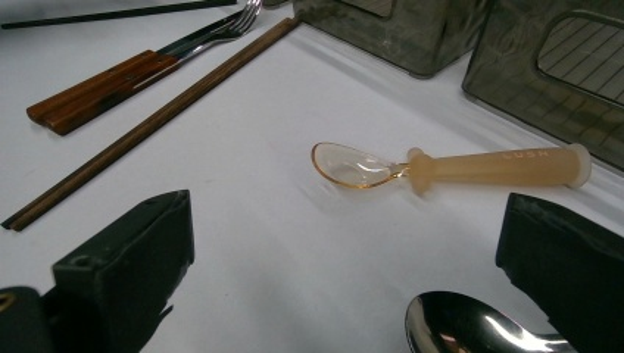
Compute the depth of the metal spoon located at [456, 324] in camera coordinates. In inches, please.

About 4.1 in.

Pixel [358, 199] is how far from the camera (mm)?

About 159 mm.

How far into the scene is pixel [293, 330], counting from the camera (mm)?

About 122 mm.

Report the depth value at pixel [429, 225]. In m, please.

About 0.146 m.

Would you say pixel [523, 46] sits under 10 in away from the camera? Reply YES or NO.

YES.

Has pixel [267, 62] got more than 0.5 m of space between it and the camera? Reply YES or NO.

NO.

